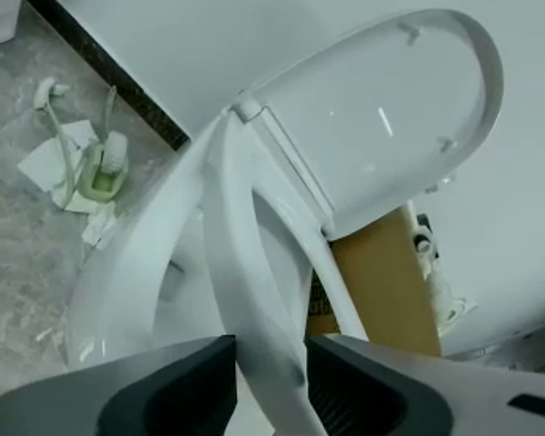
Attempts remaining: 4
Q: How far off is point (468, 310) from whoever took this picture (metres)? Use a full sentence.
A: Looking through the camera, point (468, 310) is about 1.509 m away.
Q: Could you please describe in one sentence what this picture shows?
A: A gripper with black fingertips reaches around the seat of a white toilet whose lid is raised, with a brown box behind it and some white and pale green items on the grey floor.
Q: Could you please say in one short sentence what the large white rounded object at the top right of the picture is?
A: It is a raised toilet lid.
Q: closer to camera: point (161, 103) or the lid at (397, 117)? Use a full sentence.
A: Depth-wise, of point (161, 103) and the lid at (397, 117), the nearer is the lid at (397, 117).
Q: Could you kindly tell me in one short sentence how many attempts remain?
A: There are 4 attempts remaining.
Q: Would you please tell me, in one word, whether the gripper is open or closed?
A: Open
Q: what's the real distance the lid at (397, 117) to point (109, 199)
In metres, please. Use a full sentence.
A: Between the lid at (397, 117) and point (109, 199), the distance is 0.736 m.
